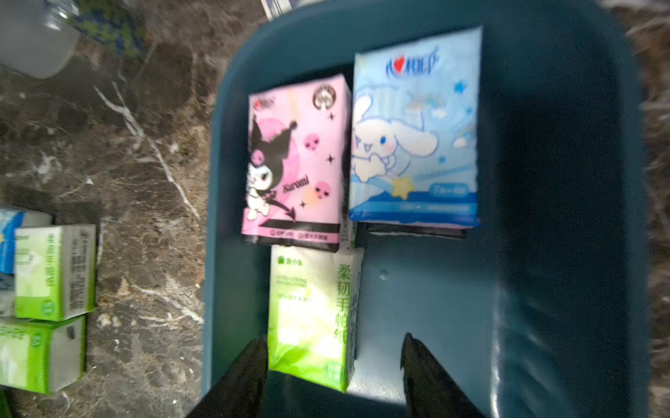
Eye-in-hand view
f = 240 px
If the blue pack at pixel (412, 137) were turned to face toward the pink cartoon pack at pixel (293, 162), which way would it face in the image, right or left? Answer: Left
If the blue pack at pixel (412, 137) and the green pack at pixel (311, 311) traded places, would the green pack at pixel (311, 311) then be on the left or right of the blue pack at pixel (412, 137) in the photo? Answer: Right
